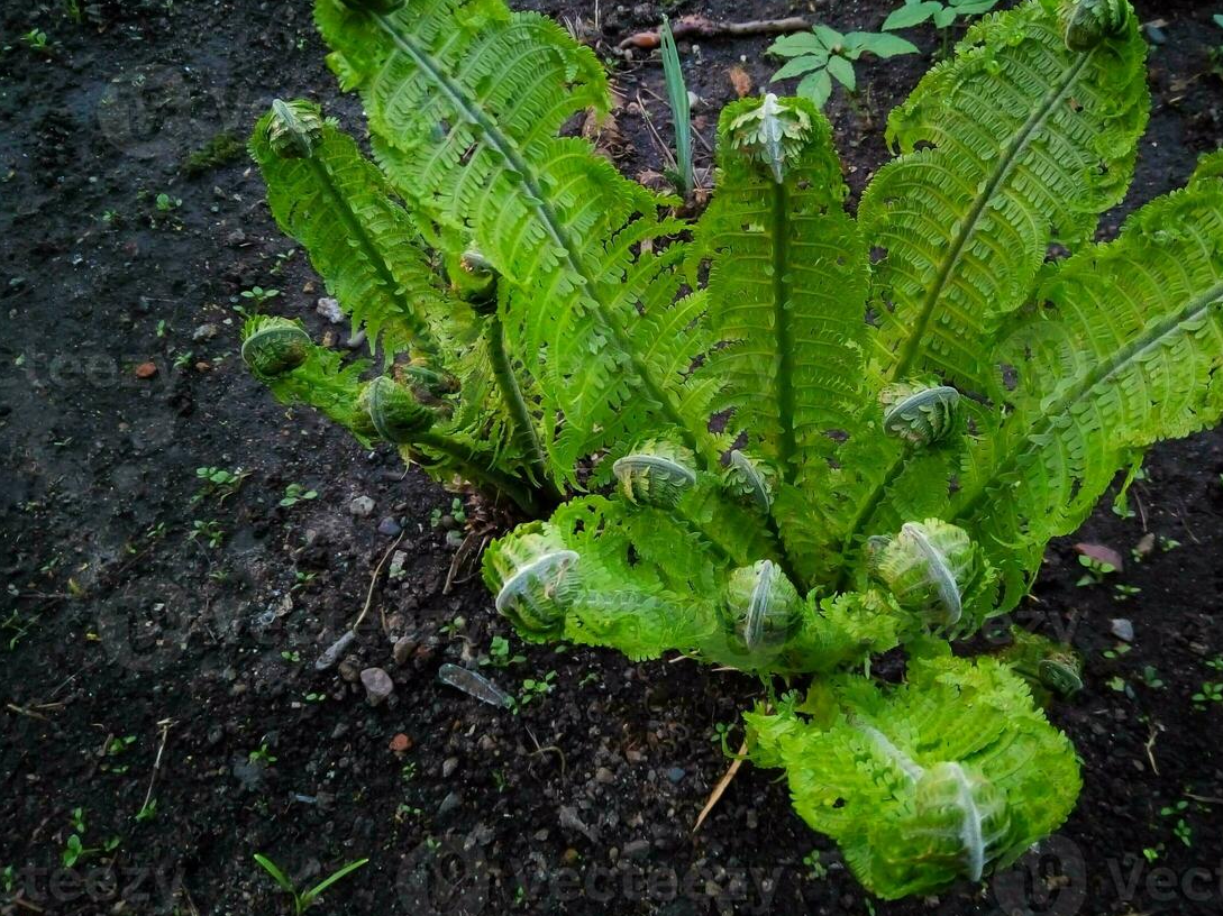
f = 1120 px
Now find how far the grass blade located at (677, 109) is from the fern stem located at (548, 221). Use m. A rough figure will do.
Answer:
Approx. 0.23 m.
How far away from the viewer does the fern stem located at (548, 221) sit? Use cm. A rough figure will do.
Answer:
Approx. 49 cm.
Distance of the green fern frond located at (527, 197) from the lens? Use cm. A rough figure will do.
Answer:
Approx. 48 cm.
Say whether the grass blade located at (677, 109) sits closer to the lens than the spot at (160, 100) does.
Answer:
Yep.
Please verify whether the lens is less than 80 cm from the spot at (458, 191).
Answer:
Yep.
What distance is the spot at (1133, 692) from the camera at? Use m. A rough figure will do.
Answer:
Approx. 0.59 m.
